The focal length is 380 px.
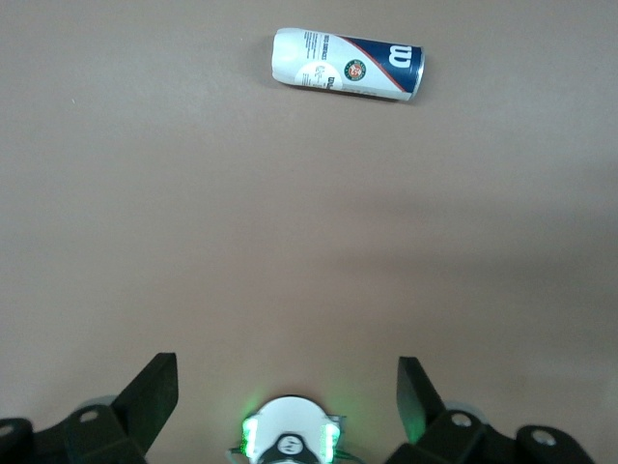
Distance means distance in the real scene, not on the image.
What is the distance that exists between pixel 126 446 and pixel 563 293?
0.787 meters

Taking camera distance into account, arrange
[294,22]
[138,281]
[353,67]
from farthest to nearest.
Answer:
[138,281] → [294,22] → [353,67]

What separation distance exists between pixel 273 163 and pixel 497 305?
1.586 ft

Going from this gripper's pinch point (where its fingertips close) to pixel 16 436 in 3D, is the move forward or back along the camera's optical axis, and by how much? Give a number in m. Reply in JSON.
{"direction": "back", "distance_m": 0.069}

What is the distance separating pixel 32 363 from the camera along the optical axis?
28.40 inches

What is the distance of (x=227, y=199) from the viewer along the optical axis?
638 millimetres

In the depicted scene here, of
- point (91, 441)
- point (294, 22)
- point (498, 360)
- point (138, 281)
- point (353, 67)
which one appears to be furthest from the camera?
point (498, 360)

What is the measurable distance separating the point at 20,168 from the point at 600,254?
3.340 ft

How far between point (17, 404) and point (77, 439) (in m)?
0.887

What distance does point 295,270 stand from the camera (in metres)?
0.672

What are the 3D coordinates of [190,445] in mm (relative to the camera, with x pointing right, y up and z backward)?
(-252, -434, -772)

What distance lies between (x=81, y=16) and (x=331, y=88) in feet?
1.301

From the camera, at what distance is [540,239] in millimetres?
657

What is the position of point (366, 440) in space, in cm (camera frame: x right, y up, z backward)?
(11.3, -42.2, -77.0)

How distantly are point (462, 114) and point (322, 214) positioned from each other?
0.279 m

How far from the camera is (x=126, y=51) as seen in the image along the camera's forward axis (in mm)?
577

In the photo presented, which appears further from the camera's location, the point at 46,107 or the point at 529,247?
the point at 529,247

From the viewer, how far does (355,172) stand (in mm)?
627

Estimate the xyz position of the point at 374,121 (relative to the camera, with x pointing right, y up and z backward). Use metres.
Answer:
(0.101, 0.186, -0.606)

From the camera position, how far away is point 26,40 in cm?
57.2

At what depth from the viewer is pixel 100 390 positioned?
738 mm

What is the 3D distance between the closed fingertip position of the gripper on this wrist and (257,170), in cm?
49.9

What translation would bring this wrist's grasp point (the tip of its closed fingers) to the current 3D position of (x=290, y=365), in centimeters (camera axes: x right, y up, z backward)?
(-3.2, -18.8, -55.9)

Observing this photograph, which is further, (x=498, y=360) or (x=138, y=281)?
(x=498, y=360)

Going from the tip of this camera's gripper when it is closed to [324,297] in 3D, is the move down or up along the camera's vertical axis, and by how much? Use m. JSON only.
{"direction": "down", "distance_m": 0.049}

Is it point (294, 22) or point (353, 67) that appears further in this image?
point (294, 22)

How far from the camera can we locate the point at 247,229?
652 millimetres
